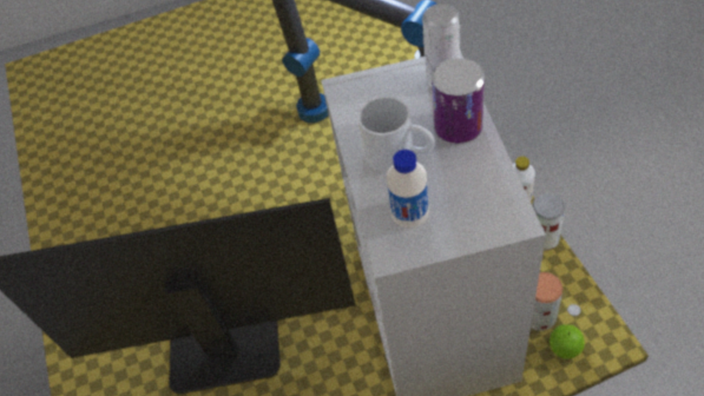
- farthest of the bottle @ 407,190 and the mug @ 386,120: The mug
- camera depth of pixel 41,175: 180 centimetres
- range the bottle @ 407,190 to pixel 41,175: 123 centimetres
- the can @ 440,37 distance to camera: 103 centimetres
- additional distance pixel 313,142 beyond pixel 432,344: 64 centimetres
- depth of pixel 276,232: 116 centimetres
- pixel 362,131 depth (from camera): 99 centimetres
